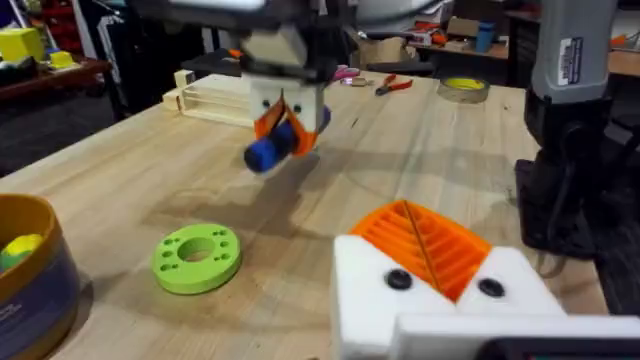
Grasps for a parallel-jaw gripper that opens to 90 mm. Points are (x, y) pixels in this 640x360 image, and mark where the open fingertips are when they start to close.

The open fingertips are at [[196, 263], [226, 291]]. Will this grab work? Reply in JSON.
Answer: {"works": true}

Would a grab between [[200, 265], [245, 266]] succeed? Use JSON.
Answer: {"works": true}

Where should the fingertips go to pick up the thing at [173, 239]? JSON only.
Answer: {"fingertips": [[186, 313], [202, 256]]}

